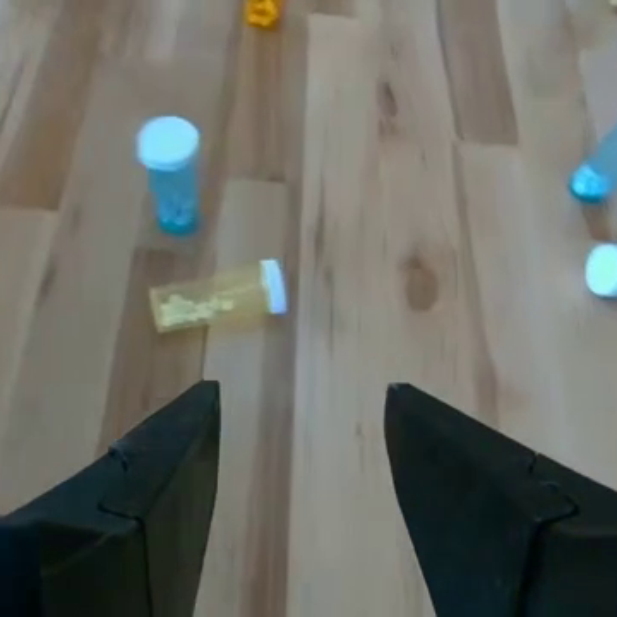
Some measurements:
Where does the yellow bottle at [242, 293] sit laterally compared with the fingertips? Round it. 0.02 metres to the left
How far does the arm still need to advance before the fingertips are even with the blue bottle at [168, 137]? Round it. ~0.17 metres
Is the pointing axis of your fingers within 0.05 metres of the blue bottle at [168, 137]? No
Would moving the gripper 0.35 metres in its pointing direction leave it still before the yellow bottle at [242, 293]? No
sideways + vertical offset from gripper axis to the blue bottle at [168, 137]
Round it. 0.05 metres to the left and 0.04 metres up
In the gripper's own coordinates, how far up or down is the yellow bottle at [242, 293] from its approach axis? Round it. 0.03 metres down
